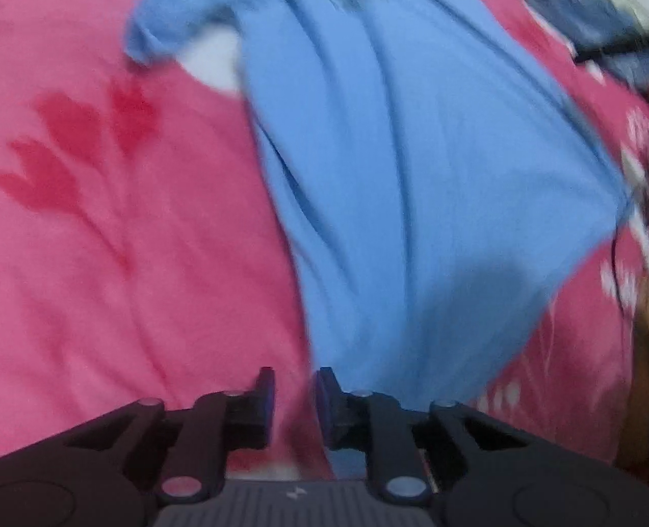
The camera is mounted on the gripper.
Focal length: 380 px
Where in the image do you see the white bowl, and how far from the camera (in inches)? No white bowl in view, so I can't say.
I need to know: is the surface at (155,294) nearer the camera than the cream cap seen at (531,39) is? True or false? I don't see the cream cap anywhere in the frame.
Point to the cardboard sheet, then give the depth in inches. The camera can't see the cardboard sheet from here.
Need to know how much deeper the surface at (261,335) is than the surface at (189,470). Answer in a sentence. It's 4.6 in farther away.
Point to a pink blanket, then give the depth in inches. (87,243), 6.5 in
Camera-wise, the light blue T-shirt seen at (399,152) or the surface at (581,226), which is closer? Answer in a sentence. The nearer one is the light blue T-shirt seen at (399,152).
